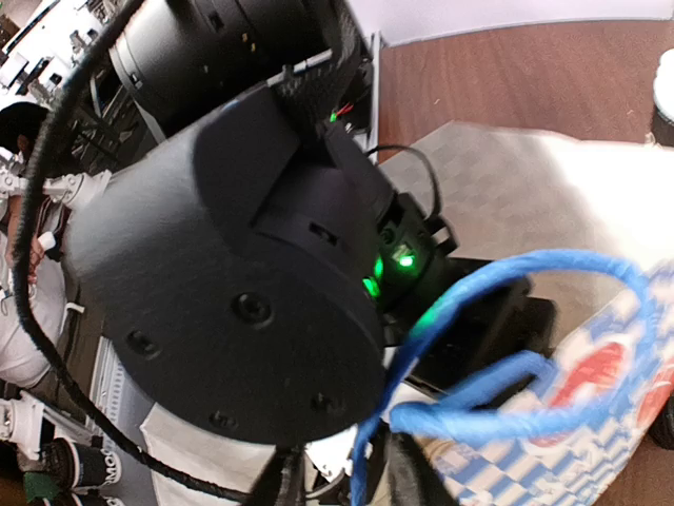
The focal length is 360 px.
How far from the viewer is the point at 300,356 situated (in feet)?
0.20

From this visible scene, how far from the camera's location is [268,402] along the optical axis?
0.07m

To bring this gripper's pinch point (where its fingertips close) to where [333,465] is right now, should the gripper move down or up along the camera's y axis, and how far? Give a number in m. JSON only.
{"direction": "down", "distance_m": 0.045}

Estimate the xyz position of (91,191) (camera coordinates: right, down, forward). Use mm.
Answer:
(-698, -165, 816)

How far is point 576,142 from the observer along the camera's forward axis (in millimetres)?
409

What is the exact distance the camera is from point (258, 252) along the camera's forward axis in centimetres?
5.4

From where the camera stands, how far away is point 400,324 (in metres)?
0.15

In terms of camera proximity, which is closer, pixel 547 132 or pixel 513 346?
pixel 513 346

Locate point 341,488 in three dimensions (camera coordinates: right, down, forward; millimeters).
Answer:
(0, 108, 139)

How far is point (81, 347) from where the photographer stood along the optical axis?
64.9cm

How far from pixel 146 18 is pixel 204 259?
0.10 m

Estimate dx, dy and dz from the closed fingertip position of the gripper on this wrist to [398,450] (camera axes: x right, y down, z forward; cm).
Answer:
(1.2, -0.5, -1.3)

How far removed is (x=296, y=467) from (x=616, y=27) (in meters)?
0.82

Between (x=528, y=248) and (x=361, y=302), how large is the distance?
0.39 metres

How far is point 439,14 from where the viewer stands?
61.0 cm

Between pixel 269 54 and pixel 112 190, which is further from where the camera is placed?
pixel 269 54

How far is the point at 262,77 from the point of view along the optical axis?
109 millimetres

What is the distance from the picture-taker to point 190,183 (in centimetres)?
4.8

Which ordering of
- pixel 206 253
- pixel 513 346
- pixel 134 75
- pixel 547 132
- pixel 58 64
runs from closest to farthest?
pixel 206 253
pixel 134 75
pixel 513 346
pixel 547 132
pixel 58 64

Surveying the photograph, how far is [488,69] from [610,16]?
346mm

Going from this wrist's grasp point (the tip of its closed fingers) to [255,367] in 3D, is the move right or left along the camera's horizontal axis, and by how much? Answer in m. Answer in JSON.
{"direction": "left", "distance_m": 0.018}

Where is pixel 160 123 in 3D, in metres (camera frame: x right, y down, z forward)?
(-0.068, -0.047, 0.116)

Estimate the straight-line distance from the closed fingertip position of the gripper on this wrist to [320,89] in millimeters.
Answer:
103

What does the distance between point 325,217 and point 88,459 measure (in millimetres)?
639

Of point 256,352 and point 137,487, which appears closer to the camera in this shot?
point 256,352

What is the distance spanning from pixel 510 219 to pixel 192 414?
418mm

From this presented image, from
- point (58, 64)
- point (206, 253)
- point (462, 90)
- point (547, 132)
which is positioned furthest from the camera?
point (58, 64)
